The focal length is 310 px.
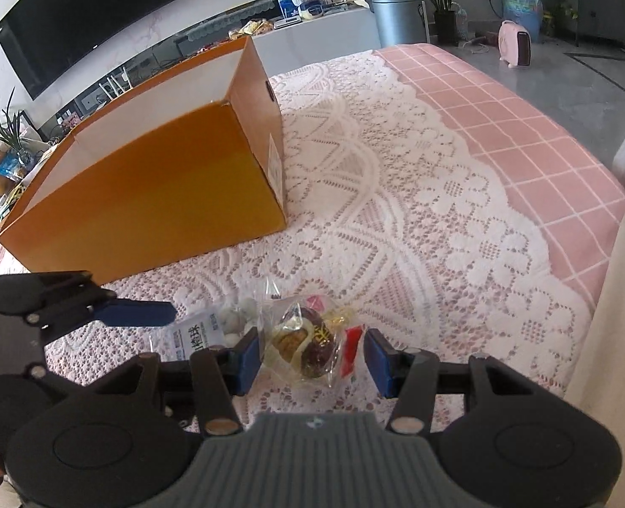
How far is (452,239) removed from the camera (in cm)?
20.2

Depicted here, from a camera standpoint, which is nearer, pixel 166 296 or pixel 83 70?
pixel 166 296

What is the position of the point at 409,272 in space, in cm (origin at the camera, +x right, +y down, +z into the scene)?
(6.2, 1.1, 19.6)

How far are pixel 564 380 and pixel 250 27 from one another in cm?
183.8

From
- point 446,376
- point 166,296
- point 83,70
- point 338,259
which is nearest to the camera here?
point 446,376

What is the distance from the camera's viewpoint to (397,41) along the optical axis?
123.5 centimetres

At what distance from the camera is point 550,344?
0.455 feet

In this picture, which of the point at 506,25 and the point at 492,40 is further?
the point at 492,40

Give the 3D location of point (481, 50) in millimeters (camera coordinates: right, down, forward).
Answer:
(945, -1152, 1321)

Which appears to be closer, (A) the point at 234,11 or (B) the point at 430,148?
(B) the point at 430,148

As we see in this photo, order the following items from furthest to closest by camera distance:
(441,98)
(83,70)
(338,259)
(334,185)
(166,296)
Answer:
(83,70) > (441,98) > (334,185) > (166,296) > (338,259)

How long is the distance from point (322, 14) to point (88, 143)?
145.5cm

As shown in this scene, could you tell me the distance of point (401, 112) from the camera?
31.4 centimetres

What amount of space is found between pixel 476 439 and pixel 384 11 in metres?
1.628

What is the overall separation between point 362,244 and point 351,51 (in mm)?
1611

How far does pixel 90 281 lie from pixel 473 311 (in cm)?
24.4

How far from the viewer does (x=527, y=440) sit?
4.5 cm

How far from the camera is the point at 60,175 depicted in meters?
0.308

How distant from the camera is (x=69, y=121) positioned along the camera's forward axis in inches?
59.82

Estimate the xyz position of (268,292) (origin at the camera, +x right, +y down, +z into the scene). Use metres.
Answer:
(-0.030, 0.026, 0.214)

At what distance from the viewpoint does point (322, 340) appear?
118mm

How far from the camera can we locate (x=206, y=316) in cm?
19.7

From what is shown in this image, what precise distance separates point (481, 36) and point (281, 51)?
1.248m
